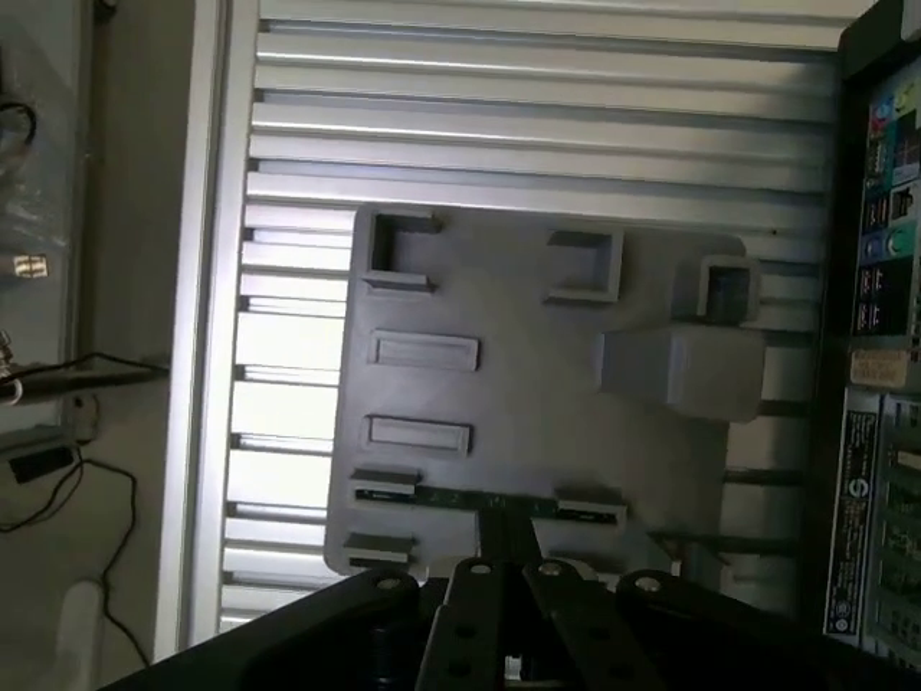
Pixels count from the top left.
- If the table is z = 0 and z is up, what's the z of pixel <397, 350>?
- Its height is 1.6 centimetres.
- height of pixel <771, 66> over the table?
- Its height is 0.0 centimetres.
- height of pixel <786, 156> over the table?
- It's 0.0 centimetres up.
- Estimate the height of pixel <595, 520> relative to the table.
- It's 2.7 centimetres up.
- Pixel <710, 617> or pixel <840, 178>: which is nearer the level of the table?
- It's pixel <840, 178>.
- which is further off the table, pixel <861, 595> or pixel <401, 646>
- Pixel <401, 646> is higher.
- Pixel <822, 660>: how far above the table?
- Its height is 24.1 centimetres.
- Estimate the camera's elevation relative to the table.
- It's 32.1 centimetres up.
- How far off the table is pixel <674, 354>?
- Its height is 14.2 centimetres.
